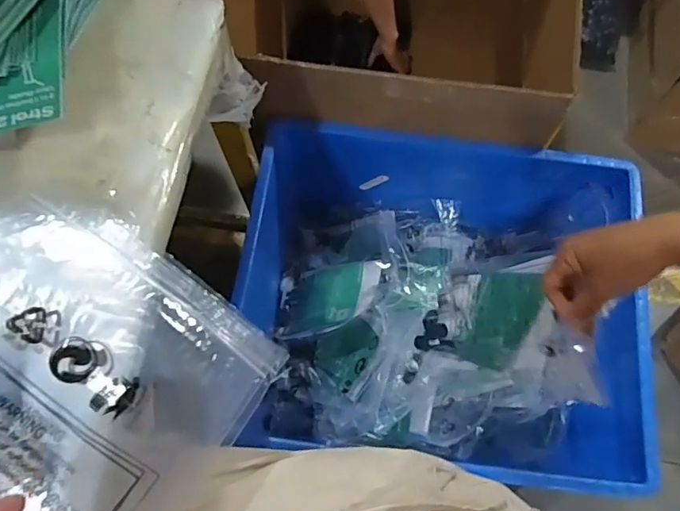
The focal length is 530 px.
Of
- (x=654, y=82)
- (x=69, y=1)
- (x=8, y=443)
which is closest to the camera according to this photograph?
(x=8, y=443)

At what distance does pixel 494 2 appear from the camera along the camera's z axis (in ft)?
3.668

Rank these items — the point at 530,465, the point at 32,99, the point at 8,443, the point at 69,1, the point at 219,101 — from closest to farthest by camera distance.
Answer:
the point at 8,443 → the point at 32,99 → the point at 69,1 → the point at 219,101 → the point at 530,465

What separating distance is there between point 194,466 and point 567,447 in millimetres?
715

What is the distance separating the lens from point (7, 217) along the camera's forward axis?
40.2 cm

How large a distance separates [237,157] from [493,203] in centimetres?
50.8

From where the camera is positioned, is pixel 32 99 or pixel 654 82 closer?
pixel 32 99

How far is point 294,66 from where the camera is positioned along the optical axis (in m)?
0.719

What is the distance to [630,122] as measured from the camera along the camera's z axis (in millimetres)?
1253

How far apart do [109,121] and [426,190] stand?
2.170 feet

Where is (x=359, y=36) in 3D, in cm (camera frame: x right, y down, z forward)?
(5.1, -55.3, 131.6)

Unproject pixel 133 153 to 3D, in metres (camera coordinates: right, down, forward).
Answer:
(-0.174, -0.086, 0.453)

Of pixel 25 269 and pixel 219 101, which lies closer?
pixel 25 269

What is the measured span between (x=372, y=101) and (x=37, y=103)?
2.253 feet

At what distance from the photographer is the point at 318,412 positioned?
3.097ft

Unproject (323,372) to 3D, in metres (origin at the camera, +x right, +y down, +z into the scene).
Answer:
(-0.030, 0.213, 0.965)

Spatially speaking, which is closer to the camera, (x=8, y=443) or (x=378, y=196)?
(x=8, y=443)

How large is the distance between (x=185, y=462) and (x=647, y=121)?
1254 mm

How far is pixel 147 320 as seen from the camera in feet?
1.282

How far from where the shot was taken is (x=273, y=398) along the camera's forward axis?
1014 mm

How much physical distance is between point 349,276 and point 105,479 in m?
0.640

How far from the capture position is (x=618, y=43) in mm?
1348

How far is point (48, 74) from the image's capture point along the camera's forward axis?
1.325 ft
